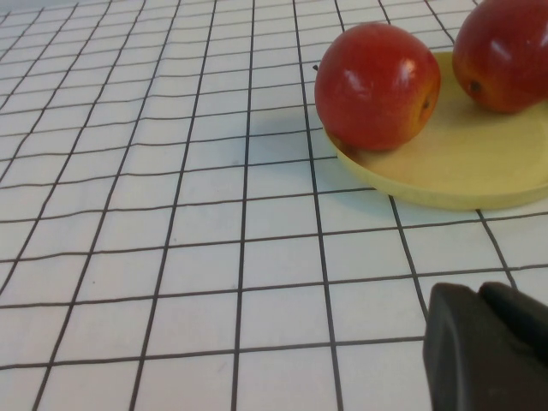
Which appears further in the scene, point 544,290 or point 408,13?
point 408,13

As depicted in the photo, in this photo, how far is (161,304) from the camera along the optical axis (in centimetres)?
29.3

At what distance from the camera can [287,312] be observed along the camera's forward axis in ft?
0.910

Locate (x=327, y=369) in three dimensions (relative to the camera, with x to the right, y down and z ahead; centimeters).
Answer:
(2.7, 7.6, 25.0)

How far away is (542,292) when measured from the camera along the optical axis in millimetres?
267

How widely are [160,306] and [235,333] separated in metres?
0.049

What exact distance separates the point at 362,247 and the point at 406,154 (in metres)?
0.093

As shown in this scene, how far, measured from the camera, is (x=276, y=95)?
0.453m

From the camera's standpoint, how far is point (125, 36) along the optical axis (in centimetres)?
59.9

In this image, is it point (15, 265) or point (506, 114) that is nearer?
point (15, 265)

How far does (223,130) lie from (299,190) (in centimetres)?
10.4

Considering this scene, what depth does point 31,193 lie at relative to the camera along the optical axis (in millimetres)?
391

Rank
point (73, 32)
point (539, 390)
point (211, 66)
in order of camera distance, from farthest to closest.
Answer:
point (73, 32), point (211, 66), point (539, 390)

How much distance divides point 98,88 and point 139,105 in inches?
2.56

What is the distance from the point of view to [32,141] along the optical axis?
447 millimetres

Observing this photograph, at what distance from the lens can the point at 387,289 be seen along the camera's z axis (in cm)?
28.0

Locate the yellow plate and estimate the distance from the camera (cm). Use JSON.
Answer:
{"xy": [445, 170], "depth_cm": 34.5}

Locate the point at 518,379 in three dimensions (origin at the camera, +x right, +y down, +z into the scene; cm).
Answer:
(3.8, 2.6, 8.0)
